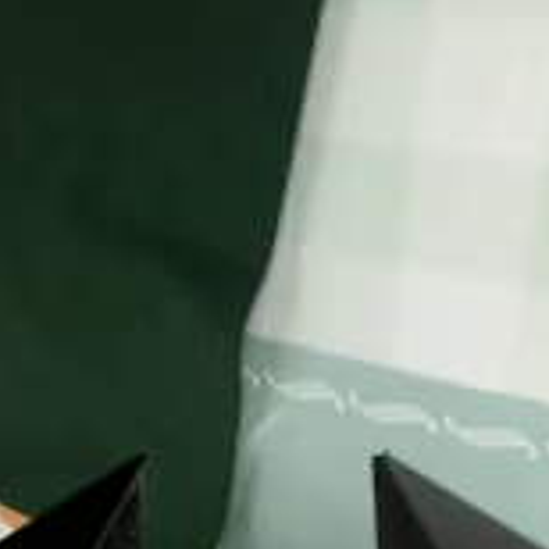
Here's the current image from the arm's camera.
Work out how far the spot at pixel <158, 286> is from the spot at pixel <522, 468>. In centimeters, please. 15.1 cm
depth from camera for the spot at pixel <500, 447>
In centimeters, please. 28.6 cm
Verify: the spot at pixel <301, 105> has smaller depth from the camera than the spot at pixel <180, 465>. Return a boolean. true
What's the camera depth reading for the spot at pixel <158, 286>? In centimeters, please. 32.1 cm
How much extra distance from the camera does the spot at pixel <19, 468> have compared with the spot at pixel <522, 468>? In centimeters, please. 11.8 cm
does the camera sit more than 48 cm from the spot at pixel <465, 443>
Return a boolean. false
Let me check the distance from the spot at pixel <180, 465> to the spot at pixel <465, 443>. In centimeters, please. 12.9 cm
